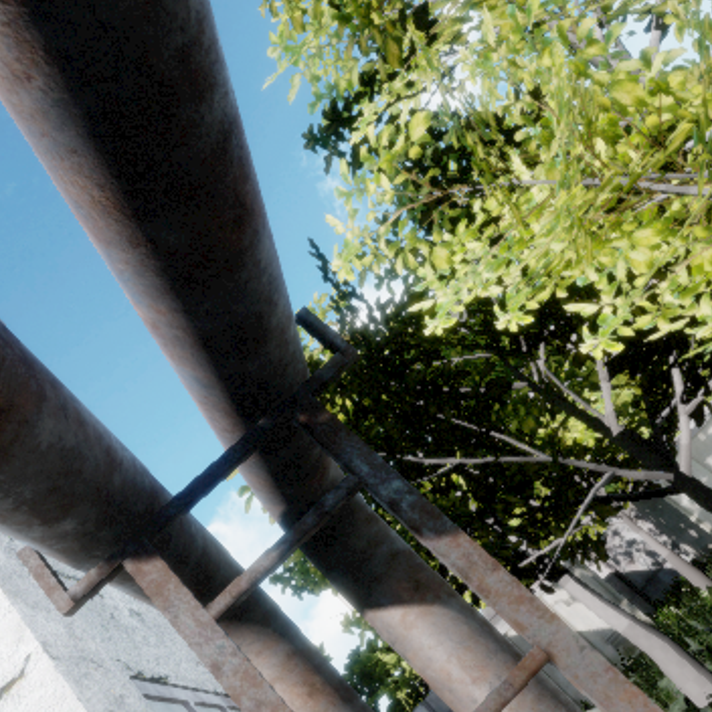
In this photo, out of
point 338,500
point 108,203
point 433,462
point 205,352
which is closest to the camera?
point 108,203

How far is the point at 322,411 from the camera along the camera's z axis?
2973 mm

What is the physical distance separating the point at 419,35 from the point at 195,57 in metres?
2.25

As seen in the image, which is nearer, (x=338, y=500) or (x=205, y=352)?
(x=205, y=352)

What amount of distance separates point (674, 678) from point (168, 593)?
41.8 ft

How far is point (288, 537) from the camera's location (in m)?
2.66

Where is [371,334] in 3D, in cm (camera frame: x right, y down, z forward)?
(17, -20, 880)

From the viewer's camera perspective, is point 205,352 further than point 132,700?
No

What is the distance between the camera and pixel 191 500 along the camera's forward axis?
9.13 feet

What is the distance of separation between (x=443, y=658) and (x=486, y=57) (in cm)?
372

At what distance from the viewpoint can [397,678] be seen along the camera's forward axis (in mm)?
30466

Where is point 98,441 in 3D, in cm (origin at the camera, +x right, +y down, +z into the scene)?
(-98, 34, 237)

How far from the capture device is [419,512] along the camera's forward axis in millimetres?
2686

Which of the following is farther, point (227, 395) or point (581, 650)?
point (227, 395)

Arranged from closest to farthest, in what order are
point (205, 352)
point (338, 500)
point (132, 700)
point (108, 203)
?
point (108, 203) → point (205, 352) → point (338, 500) → point (132, 700)

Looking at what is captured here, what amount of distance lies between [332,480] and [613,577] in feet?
78.0

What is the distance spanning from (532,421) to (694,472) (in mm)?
14895

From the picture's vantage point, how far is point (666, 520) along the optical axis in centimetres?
2283

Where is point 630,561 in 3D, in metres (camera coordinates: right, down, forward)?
(10.48, 8.06, 24.66)

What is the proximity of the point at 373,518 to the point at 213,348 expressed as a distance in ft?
7.82

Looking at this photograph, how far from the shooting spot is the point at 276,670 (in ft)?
12.7

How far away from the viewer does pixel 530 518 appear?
7.90 metres

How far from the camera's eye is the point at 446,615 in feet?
13.1
